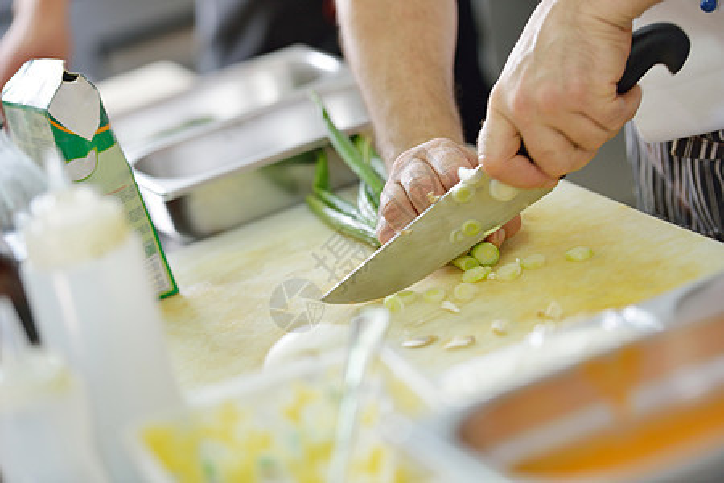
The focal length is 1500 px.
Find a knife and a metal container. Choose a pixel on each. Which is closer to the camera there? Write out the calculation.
Knife: pixel (480, 200), depth ≈ 102.9 cm
Metal container: pixel (240, 142), depth ≈ 138.6 cm
Comparison: 102.9 < 138.6
Closer to the camera: knife
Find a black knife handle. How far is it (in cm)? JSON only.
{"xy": [649, 55], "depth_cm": 100.0}
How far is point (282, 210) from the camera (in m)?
1.284
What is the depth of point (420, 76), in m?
1.284
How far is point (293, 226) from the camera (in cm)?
124.6
